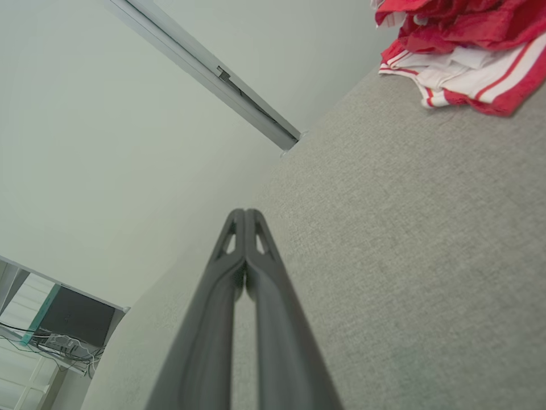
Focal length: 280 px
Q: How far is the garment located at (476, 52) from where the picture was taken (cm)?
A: About 21.4 cm
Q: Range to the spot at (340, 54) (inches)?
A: About 24.2 in
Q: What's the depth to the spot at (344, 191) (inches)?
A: About 10.3 in
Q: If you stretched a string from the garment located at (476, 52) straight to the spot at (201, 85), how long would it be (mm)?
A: About 547 mm
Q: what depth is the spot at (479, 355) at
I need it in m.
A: About 0.135 m
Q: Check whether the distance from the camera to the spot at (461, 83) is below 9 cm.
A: No
